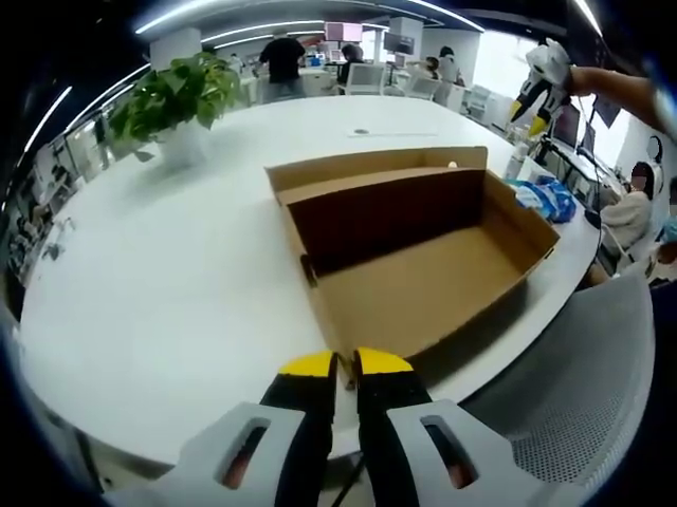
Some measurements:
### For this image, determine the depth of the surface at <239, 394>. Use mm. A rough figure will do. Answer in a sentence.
Relative to the camera, the surface at <239, 394> sits at a depth of 162mm.

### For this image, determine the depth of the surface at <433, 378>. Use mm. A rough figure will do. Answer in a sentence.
Relative to the camera, the surface at <433, 378> sits at a depth of 180mm.

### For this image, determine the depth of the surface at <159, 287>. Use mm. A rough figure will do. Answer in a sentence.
Relative to the camera, the surface at <159, 287> sits at a depth of 227mm.

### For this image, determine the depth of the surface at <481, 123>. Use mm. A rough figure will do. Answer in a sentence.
Relative to the camera, the surface at <481, 123> sits at a depth of 3584mm.

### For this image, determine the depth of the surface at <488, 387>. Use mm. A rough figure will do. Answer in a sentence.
Relative to the camera, the surface at <488, 387> sits at a depth of 167mm.

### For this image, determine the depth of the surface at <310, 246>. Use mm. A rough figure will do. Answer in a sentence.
Relative to the camera, the surface at <310, 246> sits at a depth of 242mm.

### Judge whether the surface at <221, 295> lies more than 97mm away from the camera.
Yes.

